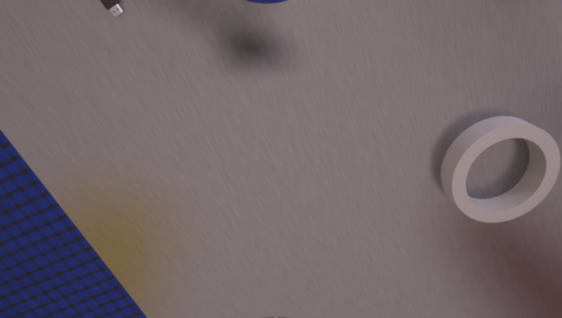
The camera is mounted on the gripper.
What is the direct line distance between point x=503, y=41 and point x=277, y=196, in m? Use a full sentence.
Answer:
Measured in 3D, the distance from point x=503, y=41 to point x=277, y=196 is 0.245 meters.
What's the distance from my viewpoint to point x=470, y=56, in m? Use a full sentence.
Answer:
The camera depth at point x=470, y=56 is 0.341 meters.
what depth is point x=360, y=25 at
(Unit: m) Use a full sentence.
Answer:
From the lens, point x=360, y=25 is about 0.325 meters away.
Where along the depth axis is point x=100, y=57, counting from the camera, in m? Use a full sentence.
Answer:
The distance from the camera to point x=100, y=57 is 0.322 meters.
